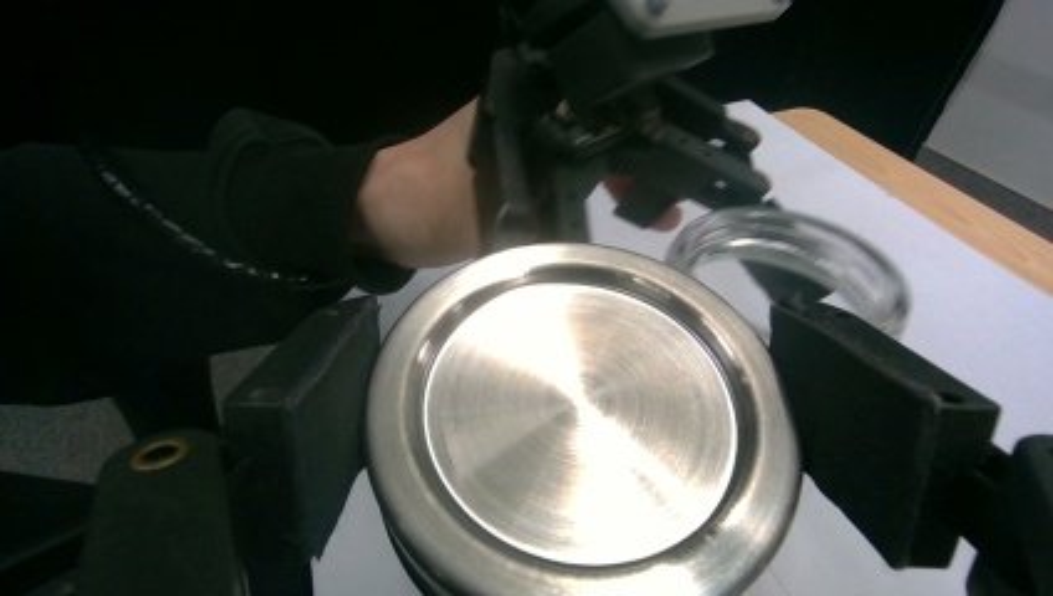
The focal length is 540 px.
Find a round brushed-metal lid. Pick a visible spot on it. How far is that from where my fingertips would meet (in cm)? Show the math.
Where the fingertips would meet: at (568, 329), depth ≈ 11.2 cm
Round brushed-metal lid: at (587, 465), depth ≈ 7.6 cm
Ahead = object depth − fingertip depth = 7.6 − 11.2 = -3.6 cm
Right of the fingertips ≈ 0.0 cm
Down from the fingertips ≈ 1.7 cm
Distance = √(ahead² + right² + down²) = √((-3.6)² + 0.0² + 1.7²) = 4.0 cm
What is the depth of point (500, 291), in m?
0.091
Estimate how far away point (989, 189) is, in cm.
154.2
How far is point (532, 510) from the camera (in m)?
0.073
